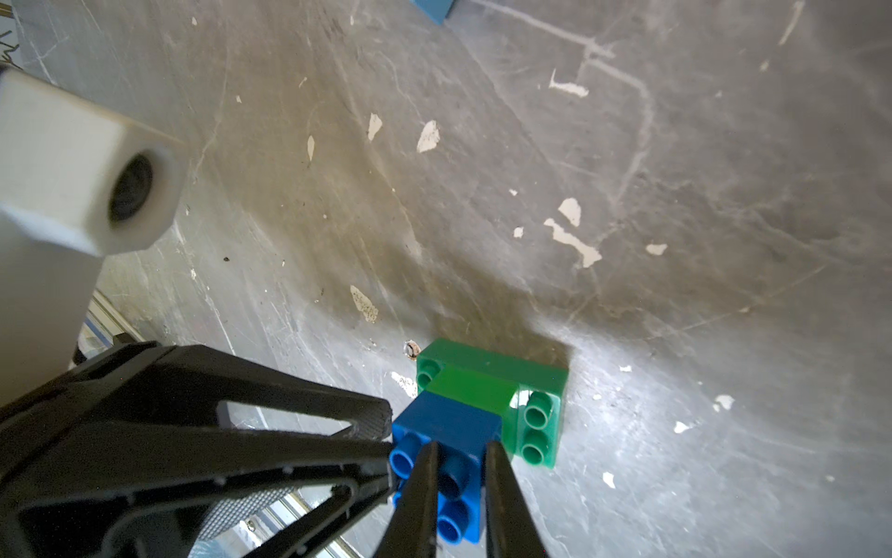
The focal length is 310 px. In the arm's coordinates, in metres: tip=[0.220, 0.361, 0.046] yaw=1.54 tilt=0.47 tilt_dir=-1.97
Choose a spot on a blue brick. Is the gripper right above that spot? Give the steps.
Blue brick: pixel (449, 424)
Where the gripper would land: (458, 460)
Error right in the picture ≈ -0.004 m
Error up in the picture ≈ 0.009 m
Picture right, in the arm's axes = (cos(yaw), sin(yaw)) = (cos(1.54), sin(1.54)) = (0.031, 1.000)
Picture up, in the arm's axes = (-sin(yaw), cos(yaw)) = (-1.000, 0.031)
Move = error right · picture right + error up · picture up = -0.004 · (0.031, 1.000) + 0.009 · (-1.000, 0.031) = (-0.009, -0.004) m
New position = tip + move = (0.220, 0.361) + (-0.009, -0.004) = (0.211, 0.357) m
Distance to move = √((-0.009)² + (-0.004)²) = 0.010 m
Lined up (within 0.02 m)? 0.010 < 0.02, so yes
